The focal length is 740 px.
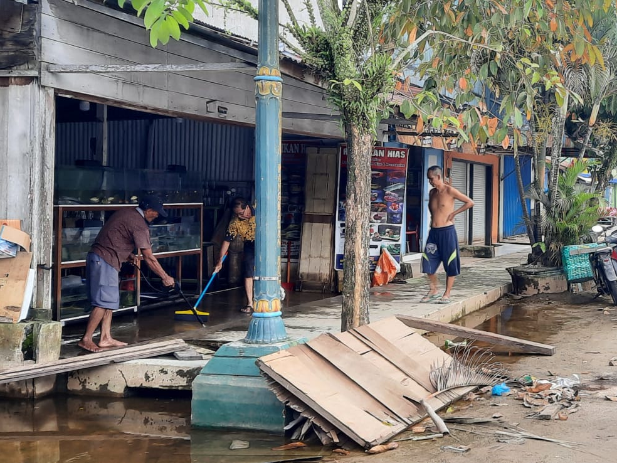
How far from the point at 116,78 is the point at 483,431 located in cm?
467

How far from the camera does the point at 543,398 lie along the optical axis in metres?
5.85

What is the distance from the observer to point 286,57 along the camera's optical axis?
25.9 ft

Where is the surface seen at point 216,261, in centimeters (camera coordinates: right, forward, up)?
(-150, 1211, -48)

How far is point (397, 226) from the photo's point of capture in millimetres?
11839

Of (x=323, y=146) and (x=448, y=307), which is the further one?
(x=323, y=146)

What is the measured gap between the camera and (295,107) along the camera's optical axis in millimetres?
10553

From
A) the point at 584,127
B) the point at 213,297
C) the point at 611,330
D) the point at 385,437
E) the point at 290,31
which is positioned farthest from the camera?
the point at 584,127

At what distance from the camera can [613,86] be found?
13.1 meters

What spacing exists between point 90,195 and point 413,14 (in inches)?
165

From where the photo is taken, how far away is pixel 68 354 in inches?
278

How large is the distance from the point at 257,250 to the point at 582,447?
2620 mm

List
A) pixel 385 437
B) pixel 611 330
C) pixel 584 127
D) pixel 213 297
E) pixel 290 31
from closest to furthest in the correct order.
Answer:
pixel 385 437
pixel 290 31
pixel 611 330
pixel 213 297
pixel 584 127

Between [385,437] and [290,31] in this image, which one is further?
[290,31]

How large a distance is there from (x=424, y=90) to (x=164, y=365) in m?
3.32

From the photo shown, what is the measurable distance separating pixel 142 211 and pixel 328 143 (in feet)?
16.3

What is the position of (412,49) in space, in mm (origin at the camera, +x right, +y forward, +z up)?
(1028, 7315, 1788)

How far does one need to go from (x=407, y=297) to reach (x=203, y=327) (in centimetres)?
359

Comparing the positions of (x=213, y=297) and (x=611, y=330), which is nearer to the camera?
(x=611, y=330)

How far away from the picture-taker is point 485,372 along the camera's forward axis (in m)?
6.37

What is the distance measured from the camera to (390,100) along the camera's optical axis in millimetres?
8833

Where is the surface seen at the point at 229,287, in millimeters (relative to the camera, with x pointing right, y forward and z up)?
(-1290, 12156, -903)

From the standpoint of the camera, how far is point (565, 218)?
1262 centimetres
